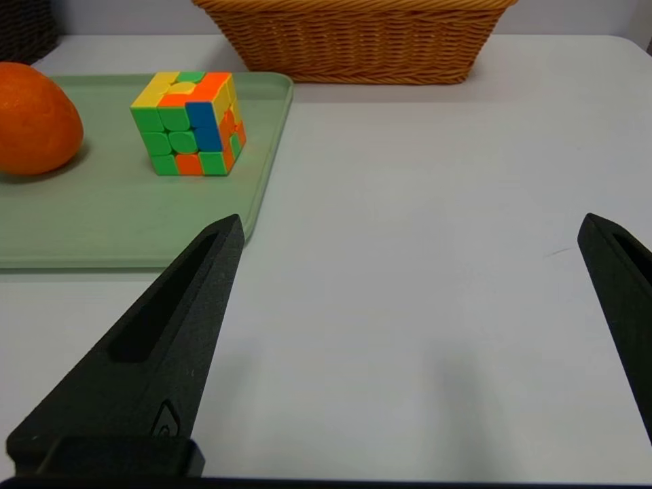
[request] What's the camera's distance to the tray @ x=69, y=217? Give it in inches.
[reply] About 12.3 inches.
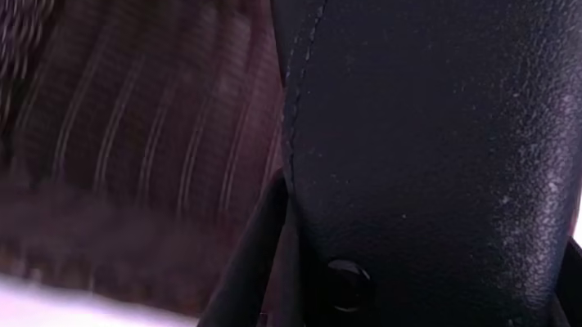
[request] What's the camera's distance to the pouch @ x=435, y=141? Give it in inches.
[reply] About 3.3 inches.
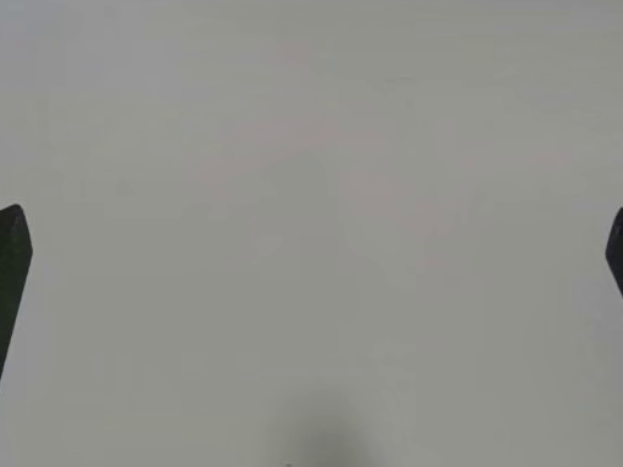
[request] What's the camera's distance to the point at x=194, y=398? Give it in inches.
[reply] About 8.1 inches.
